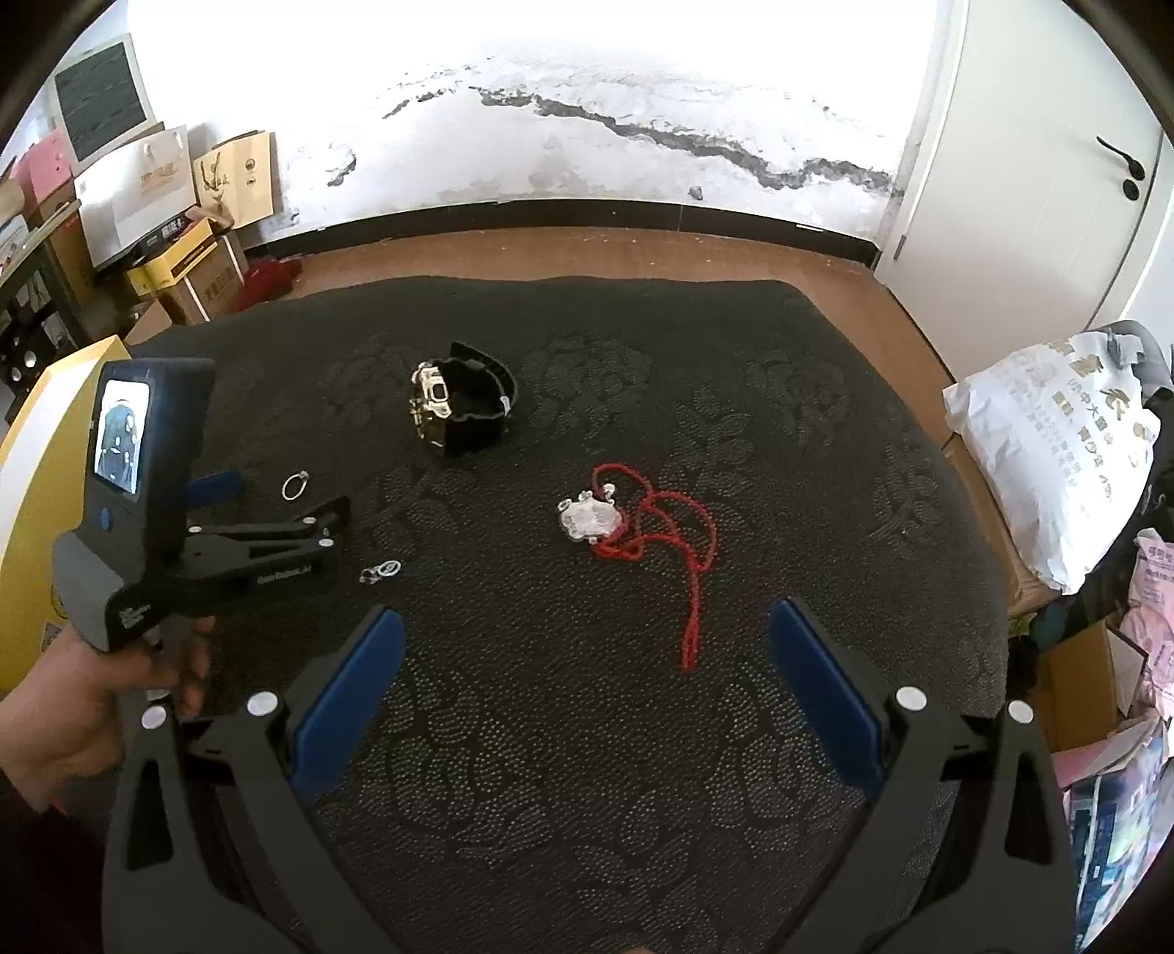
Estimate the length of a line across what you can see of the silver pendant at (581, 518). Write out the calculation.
Real size ≈ 3.1 cm
Edges: (560, 526), (616, 508)
Apparent size = √((616 - 560)² + (526 - 508)²) = 59 px
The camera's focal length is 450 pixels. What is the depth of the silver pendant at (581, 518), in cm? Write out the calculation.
Depth = focal length × real size / apparent size = 450 × 3.1 / 59 = 23.6 cm
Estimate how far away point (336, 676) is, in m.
0.074
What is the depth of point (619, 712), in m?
0.189
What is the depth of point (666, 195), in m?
1.284
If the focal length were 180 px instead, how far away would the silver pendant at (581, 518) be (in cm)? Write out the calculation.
Depth = focal length × real size / apparent size = 180 × 3.1 / 59 = 9.5 cm
